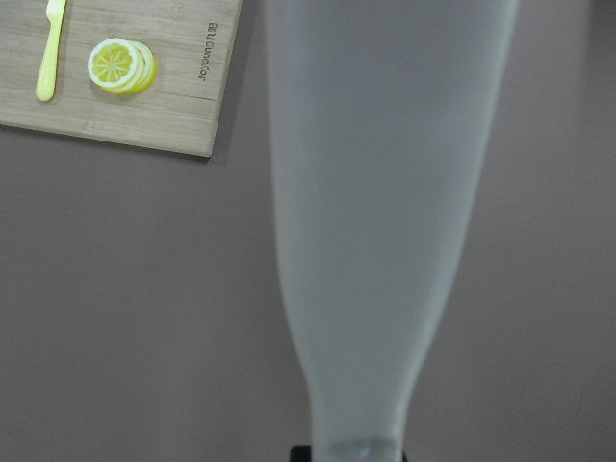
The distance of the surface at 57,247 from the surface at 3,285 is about 7.8 cm.
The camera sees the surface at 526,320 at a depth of 48.3 cm.
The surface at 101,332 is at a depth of 50.8 cm.
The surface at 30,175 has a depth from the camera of 53.4 cm.
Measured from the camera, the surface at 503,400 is 47.6 cm away.
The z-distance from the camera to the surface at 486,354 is 48.2 cm.
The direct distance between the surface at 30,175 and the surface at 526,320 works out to 59.6 cm.
